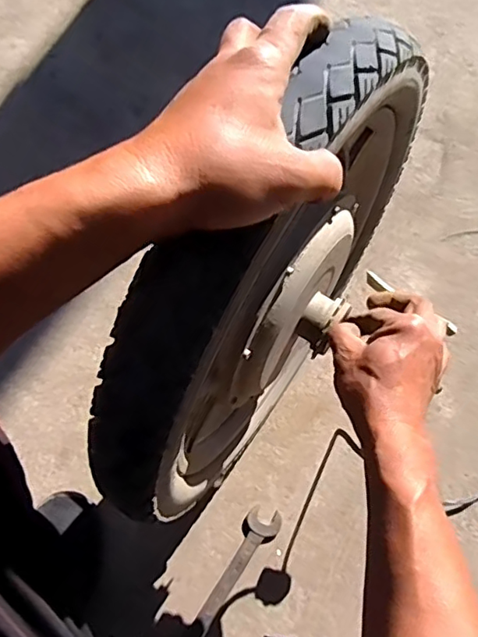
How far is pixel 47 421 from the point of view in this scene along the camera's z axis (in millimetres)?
686

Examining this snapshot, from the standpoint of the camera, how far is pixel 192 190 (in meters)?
0.256

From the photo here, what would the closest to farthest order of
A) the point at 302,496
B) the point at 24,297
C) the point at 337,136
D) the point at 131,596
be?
the point at 24,297 < the point at 337,136 < the point at 131,596 < the point at 302,496

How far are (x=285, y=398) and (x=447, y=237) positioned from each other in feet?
1.144

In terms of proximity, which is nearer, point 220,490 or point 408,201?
point 220,490

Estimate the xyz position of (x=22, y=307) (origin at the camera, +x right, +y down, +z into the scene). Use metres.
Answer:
(-0.097, -0.004, 0.256)

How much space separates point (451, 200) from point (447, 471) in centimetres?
40.5

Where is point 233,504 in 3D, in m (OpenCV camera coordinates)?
(-0.007, 0.235, 0.689)

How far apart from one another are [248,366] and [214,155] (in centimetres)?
23.1

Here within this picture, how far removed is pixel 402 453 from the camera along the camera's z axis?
1.283 ft

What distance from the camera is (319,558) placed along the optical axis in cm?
67.7

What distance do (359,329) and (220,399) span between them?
0.134m

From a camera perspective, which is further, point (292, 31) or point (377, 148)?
point (377, 148)

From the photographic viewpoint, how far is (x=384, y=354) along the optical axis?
42.1 centimetres

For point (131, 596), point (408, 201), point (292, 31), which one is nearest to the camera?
point (292, 31)

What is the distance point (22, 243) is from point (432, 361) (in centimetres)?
31.5

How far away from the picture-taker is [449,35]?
3.030 ft

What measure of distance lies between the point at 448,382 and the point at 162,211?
638 millimetres

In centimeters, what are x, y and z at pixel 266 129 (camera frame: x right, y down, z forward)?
(1.3, -9.0, 27.3)

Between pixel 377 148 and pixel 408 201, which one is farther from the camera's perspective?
pixel 408 201

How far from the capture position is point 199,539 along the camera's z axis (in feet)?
2.205

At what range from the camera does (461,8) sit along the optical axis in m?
0.931

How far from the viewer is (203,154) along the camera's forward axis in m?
0.256
